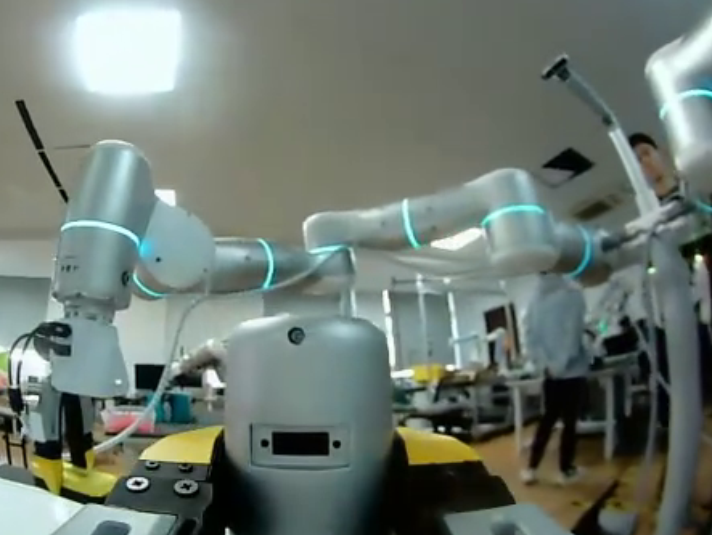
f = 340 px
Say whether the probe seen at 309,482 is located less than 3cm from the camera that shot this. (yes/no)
no
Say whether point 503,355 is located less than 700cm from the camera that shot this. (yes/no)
yes
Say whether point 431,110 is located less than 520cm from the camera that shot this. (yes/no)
yes
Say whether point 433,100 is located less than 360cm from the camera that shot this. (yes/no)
yes
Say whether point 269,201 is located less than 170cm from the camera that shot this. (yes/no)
no
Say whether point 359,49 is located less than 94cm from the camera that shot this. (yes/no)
no
